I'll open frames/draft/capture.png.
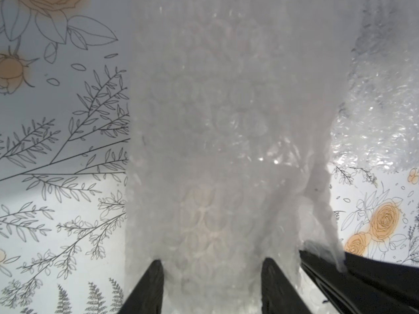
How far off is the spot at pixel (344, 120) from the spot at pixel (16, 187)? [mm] Looks like 238 mm.
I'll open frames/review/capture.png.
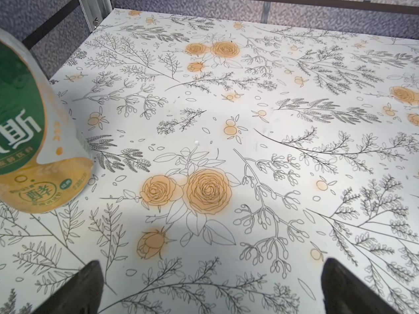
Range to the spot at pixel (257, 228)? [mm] 171 mm from the camera.
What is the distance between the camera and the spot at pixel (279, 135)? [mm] Maybe 221 mm.
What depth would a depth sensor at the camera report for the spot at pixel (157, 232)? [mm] Estimated at 167 mm.
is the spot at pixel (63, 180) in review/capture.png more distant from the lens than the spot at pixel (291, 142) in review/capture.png nope
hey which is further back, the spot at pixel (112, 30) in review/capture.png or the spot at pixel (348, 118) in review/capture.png The spot at pixel (112, 30) in review/capture.png is more distant.
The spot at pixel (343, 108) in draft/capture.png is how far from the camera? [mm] About 186 mm from the camera.
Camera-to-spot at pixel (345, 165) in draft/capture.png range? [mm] 200 mm, roughly.
